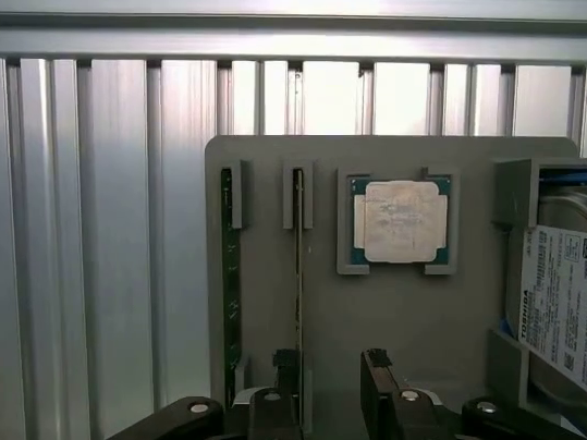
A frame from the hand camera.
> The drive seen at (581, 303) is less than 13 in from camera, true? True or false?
True.
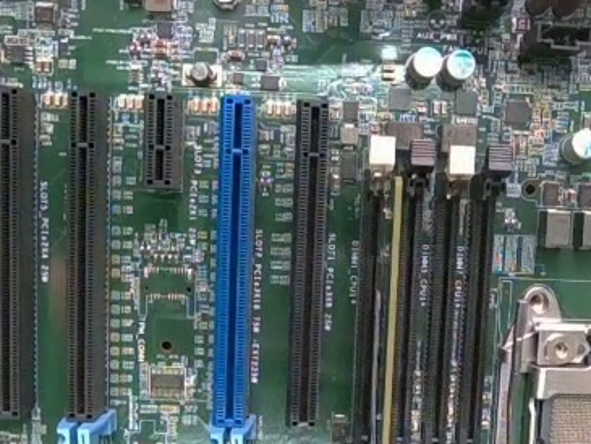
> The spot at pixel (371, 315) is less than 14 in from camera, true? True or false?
True.
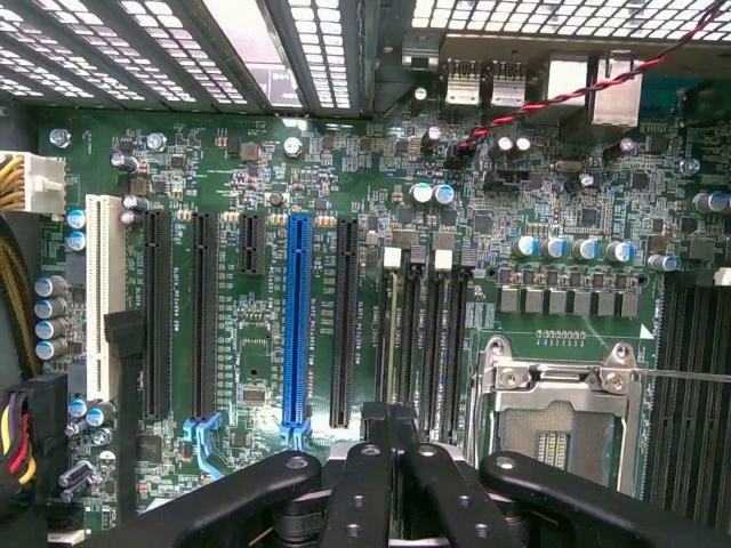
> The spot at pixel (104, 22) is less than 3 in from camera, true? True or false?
False.
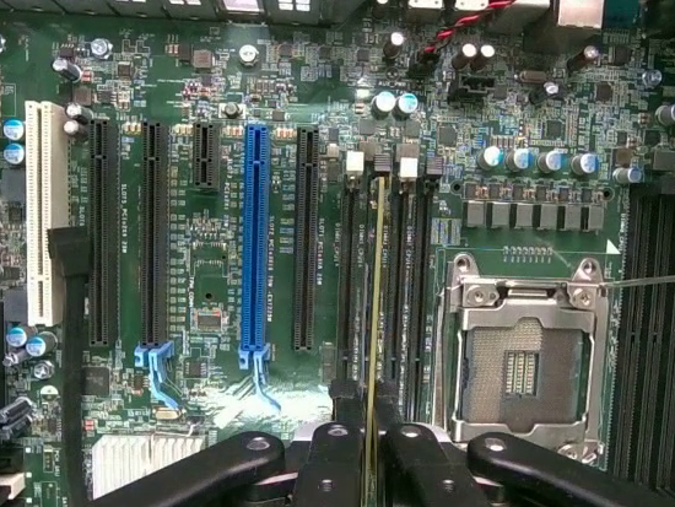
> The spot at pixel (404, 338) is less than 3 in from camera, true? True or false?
False.
